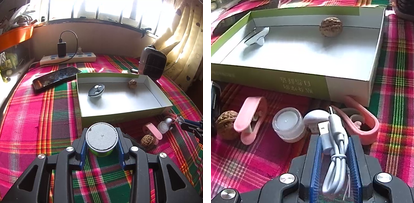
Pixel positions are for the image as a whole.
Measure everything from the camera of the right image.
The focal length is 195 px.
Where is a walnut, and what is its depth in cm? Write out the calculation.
Pixel: (331, 25)
Endpoints: (319, 27), (342, 27)
Size in pixels = 342 - 319 = 23 px
Physical size ≈ 3.2 cm
Distance from the camera = focal length · physical size / size in pixels = 195 · 3.2 / 23 = 27.1 cm
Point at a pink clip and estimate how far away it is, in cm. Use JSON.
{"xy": [250, 120], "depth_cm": 16.3}
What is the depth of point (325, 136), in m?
0.122
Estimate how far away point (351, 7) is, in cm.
26.2
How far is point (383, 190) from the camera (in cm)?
7.0
